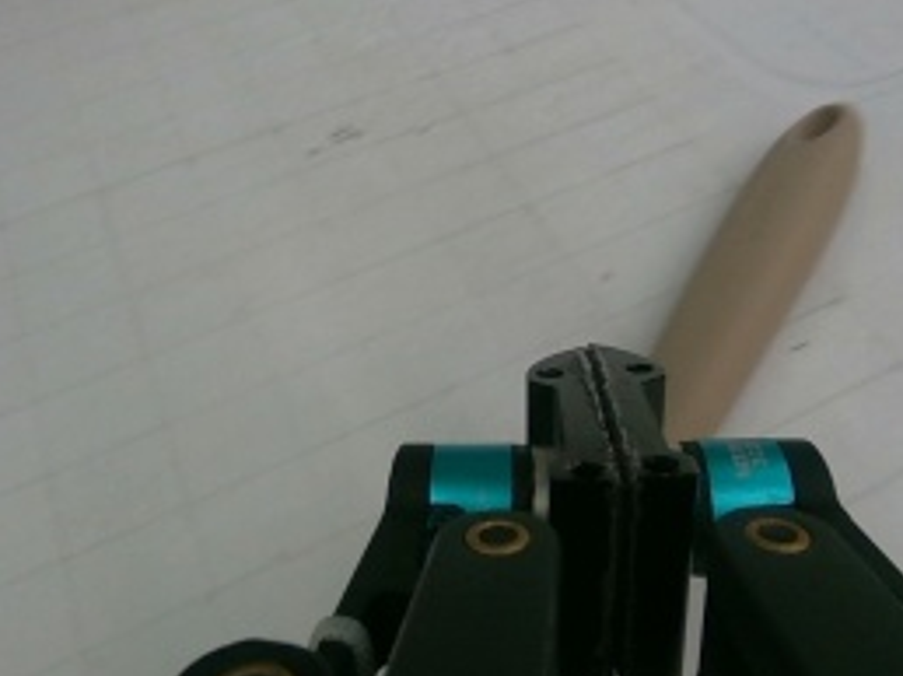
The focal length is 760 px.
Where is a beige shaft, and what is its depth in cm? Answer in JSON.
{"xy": [750, 274], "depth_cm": 16.2}
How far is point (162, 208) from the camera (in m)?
0.190
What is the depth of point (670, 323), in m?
0.163
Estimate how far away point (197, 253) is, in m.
0.182
